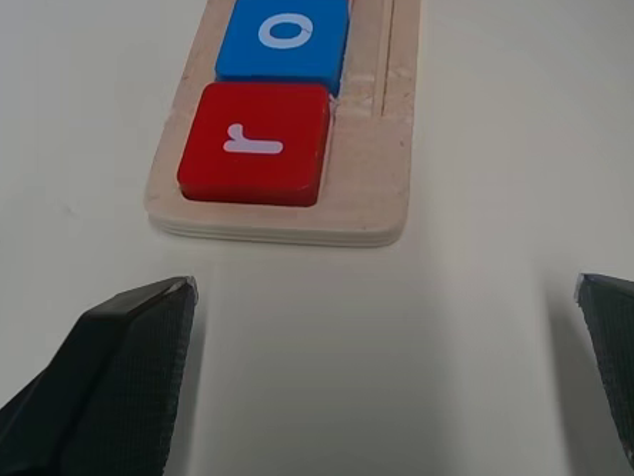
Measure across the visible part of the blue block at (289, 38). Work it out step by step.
Real span: about 3.1 cm
Edge pixels: (227, 31), (345, 45)
Apparent span = sqrt((345 - 227)^2 + (45 - 31)^2) = 119 px
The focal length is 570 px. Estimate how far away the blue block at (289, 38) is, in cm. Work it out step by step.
Distance = focal length * real span / apparent span = 570 * 3.1 / 119 = 14.8 cm
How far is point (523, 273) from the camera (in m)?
0.12
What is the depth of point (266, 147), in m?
0.13
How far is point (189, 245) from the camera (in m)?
0.13
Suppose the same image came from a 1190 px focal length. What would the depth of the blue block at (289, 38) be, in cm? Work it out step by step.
Distance = focal length * real span / apparent span = 1190 * 3.1 / 119 = 31.0 cm
